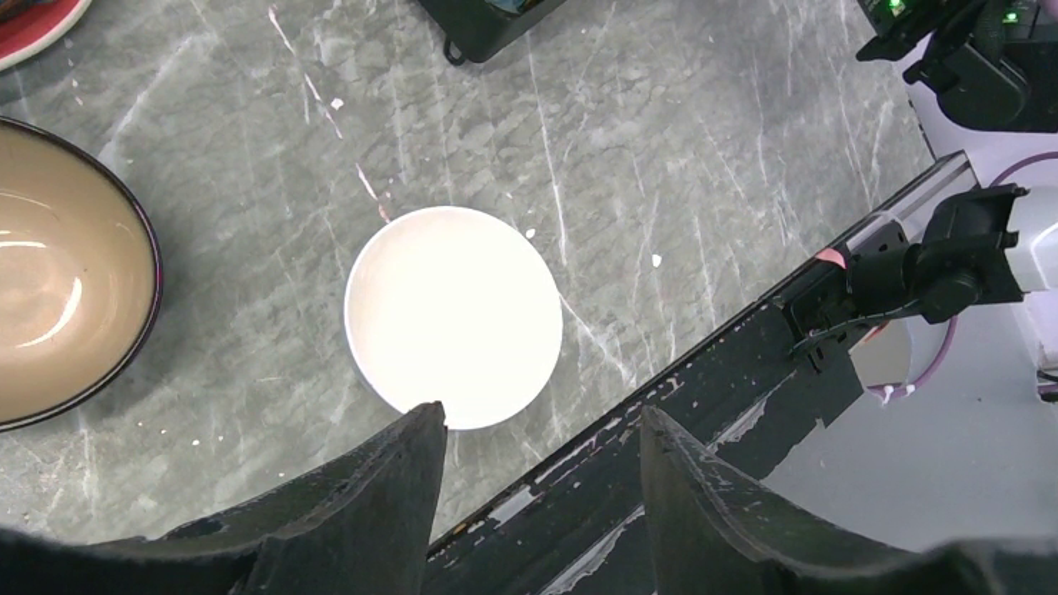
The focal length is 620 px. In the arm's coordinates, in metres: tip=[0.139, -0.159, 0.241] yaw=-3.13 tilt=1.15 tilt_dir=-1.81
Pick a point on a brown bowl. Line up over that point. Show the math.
Brown bowl: pixel (60, 249)
Going straight down, the gripper lands at: (350, 445)
Error right in the picture ≈ -0.140 m
Error up in the picture ≈ 0.085 m
Picture right, in the arm's axes = (cos(yaw), sin(yaw)) = (cos(-3.13), sin(-3.13)) = (-1.000, -0.012)
Picture up, in the arm's axes = (-sin(yaw), cos(yaw)) = (0.012, -1.000)
Move = error right × picture right + error up × picture up = -0.140 × (-1.000, -0.012) + 0.085 × (0.012, -1.000) = (0.141, -0.083) m
New position = tip + move = (0.139, -0.159) + (0.141, -0.083) = (0.280, -0.242) m
Distance to move = √(0.141² + (-0.083)²) = 0.164 m
Lined up before the move (within 0.02 m)? 0.164 ≥ 0.02, so no
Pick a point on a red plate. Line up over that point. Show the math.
Red plate: pixel (13, 39)
Going straight down, the gripper lands at: (350, 445)
Error right in the picture ≈ -0.165 m
Error up in the picture ≈ 0.173 m
Picture right, in the arm's axes = (cos(yaw), sin(yaw)) = (cos(-3.13), sin(-3.13)) = (-1.000, -0.012)
Picture up, in the arm's axes = (-sin(yaw), cos(yaw)) = (0.012, -1.000)
Move = error right × picture right + error up × picture up = -0.165 × (-1.000, -0.012) + 0.173 × (0.012, -1.000) = (0.167, -0.171) m
New position = tip + move = (0.139, -0.159) + (0.167, -0.171) = (0.306, -0.330) m
Distance to move = √(0.167² + (-0.171)²) = 0.239 m
Lined up before the move (within 0.02 m)? 0.239 ≥ 0.02, so no
